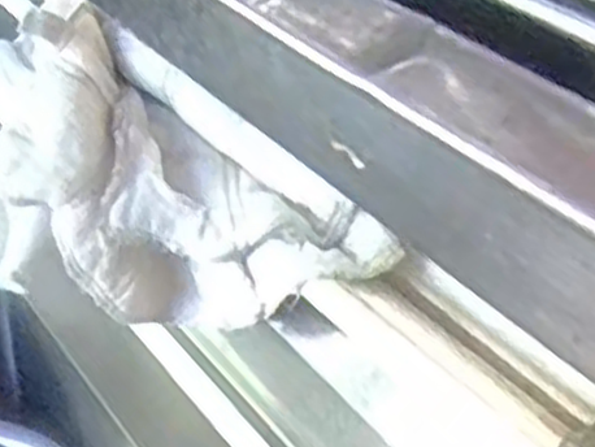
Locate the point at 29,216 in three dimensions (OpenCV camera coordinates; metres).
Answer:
(-0.159, -0.004, 0.564)

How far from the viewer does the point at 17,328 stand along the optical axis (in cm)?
86.4

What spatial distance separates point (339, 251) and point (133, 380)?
1.135 feet

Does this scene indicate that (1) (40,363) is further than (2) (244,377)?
Yes

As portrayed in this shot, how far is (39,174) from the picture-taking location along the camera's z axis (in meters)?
0.56

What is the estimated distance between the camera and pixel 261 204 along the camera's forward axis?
0.56m

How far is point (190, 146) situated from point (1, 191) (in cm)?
11.7

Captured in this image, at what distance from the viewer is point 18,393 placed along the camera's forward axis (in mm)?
899

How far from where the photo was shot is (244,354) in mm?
637

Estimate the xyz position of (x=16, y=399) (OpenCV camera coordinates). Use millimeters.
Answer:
(-262, 165, 900)

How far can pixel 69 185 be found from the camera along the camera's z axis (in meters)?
0.56

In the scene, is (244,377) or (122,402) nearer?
(244,377)

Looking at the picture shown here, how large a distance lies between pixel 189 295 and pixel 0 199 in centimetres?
12.8

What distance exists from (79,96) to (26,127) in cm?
3.8

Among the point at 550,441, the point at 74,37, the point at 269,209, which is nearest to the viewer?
the point at 550,441

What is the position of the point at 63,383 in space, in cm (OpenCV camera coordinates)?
(-22.1, 15.1, 91.3)

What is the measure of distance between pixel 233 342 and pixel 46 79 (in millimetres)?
206

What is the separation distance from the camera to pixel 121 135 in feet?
1.91

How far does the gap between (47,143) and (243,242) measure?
0.14 metres

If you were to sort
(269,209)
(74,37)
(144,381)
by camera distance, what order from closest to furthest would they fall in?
(269,209), (74,37), (144,381)

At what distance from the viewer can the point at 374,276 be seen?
1.820 feet

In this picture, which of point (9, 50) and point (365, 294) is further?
point (9, 50)

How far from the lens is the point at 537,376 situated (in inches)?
21.20
